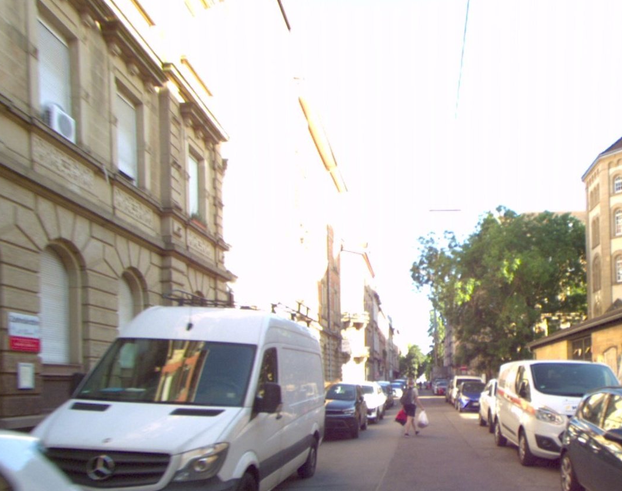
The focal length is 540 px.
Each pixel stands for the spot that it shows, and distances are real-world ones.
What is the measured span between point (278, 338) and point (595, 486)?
4303mm

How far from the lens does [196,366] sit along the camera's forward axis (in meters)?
7.04

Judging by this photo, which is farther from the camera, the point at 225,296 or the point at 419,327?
the point at 419,327

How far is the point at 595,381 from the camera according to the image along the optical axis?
30.9 feet

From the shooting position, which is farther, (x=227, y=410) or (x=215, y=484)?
(x=227, y=410)

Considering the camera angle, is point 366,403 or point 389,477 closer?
point 389,477

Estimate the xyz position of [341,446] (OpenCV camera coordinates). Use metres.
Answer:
(0.78, 5.19, 13.44)

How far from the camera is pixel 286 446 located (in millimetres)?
6873

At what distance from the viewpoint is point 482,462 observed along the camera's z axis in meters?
9.47

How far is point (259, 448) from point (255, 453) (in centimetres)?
18

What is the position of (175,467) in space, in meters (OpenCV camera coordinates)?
(-1.18, 1.93, 4.71)

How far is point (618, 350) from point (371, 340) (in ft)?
152

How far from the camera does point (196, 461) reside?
473 centimetres

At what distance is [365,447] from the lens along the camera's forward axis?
13.0m

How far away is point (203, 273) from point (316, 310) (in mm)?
16071

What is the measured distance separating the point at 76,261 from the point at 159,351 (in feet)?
15.2

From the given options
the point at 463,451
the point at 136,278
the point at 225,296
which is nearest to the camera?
the point at 463,451

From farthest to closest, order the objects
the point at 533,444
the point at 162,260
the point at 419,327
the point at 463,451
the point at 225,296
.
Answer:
the point at 419,327 > the point at 225,296 > the point at 162,260 > the point at 463,451 > the point at 533,444

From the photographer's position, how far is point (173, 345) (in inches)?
253

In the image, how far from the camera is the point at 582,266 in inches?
1503

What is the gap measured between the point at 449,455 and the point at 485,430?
5.22m

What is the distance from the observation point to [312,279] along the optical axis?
30319 millimetres

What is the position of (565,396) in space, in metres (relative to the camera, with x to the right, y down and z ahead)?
(4.35, 2.46, 8.25)
